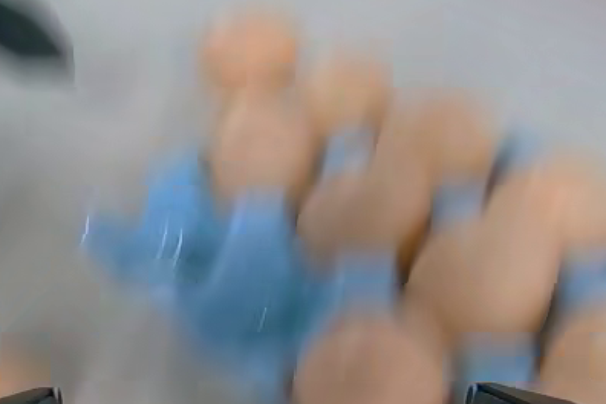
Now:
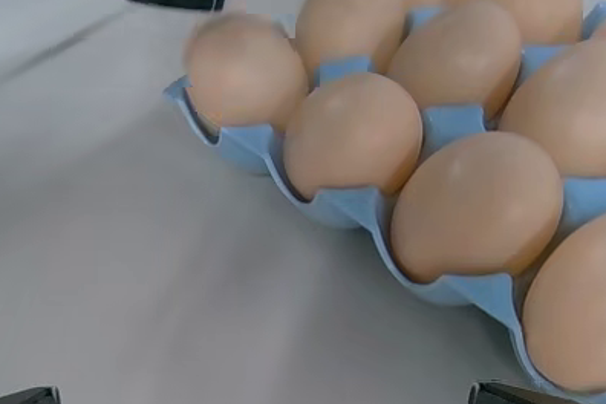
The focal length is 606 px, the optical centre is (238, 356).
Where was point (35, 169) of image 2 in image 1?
out of view
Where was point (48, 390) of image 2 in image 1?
on the gripper
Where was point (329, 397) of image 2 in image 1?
out of view
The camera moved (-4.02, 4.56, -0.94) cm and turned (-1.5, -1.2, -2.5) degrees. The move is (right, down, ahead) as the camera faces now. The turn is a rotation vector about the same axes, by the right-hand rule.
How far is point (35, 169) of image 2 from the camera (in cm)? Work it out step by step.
Same point in image 1: out of view, so can't triangulate
Depth ≈ 24.4 cm
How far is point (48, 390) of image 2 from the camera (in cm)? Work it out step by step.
Same point in image 1: it moves with the camera, so can't triangulate
Depth ≈ 10.1 cm
